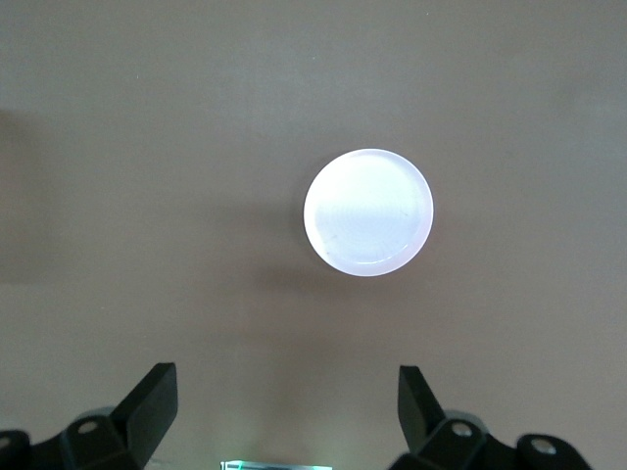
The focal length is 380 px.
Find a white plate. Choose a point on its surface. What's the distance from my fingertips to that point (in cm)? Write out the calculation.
Where the fingertips would meet: pixel (290, 374), depth: about 16.4 cm
White plate: pixel (368, 203), depth: about 55.0 cm
Forward = object depth - fingertip depth = 55.0 - 16.4 = 38.6 cm
Right of the fingertips: about 8.7 cm
Down from the fingertips: about -10.8 cm
Distance = sqrt(forward^2 + right^2 + down^2) = sqrt(38.6^2 + 8.7^2 + (-10.8)^2) = 41.0 cm
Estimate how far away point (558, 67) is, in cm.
51.3
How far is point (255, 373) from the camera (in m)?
0.617
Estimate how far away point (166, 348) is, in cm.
60.6
